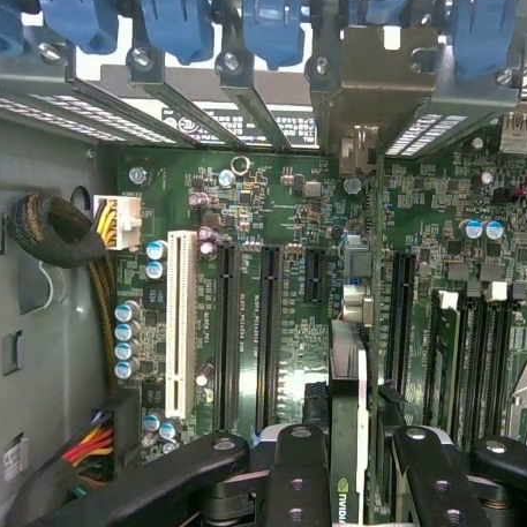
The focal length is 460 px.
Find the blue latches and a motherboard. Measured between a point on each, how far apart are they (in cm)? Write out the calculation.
Blue latches: pixel (273, 13), depth ≈ 8.7 cm
Motherboard: pixel (262, 204), depth ≈ 21.2 cm
Gap across the image ≈ 3.1 cm
Depth gap = 21.2 - 8.7 = 12.5 cm
Straight-line distance = √(gap across the image² + depth gap²) = √(3.1² + 12.5²) = 12.9 cm
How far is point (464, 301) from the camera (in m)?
0.20
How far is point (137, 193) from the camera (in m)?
0.21
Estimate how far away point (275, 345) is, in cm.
21.7
